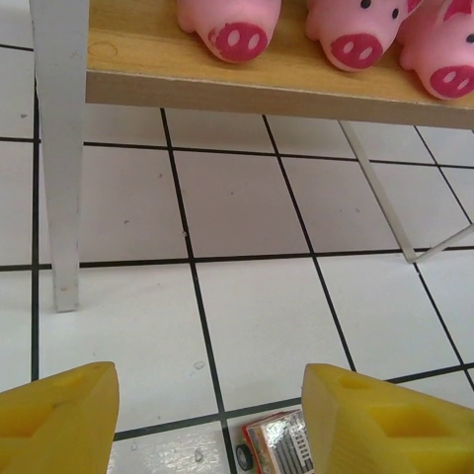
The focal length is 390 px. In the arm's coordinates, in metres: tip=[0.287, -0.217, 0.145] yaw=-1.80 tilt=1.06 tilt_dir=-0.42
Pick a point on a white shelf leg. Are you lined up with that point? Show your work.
White shelf leg: at (60, 20)
Going straight down, the gripper lands at: (123, 437)
Offset right in the picture ≈ -0.048 m
Offset up in the picture ≈ 0.063 m
Picture right, in the arm's axes = (cos(yaw), sin(yaw)) = (cos(-1.80), sin(-1.80)) = (-0.227, -0.974)
Picture up, in the arm's axes = (-sin(yaw), cos(yaw)) = (0.974, -0.227)
Move = offset right × picture right + offset up × picture up = -0.048 × (-0.227, -0.974) + 0.063 × (0.974, -0.227) = (0.072, 0.032) m
New position = tip + move = (0.287, -0.217) + (0.072, 0.032) = (0.359, -0.185) m
Length of the move = √(0.072² + 0.032²) = 0.079 m
Lined up (within 0.02 m)? 0.079 ≥ 0.02, so no
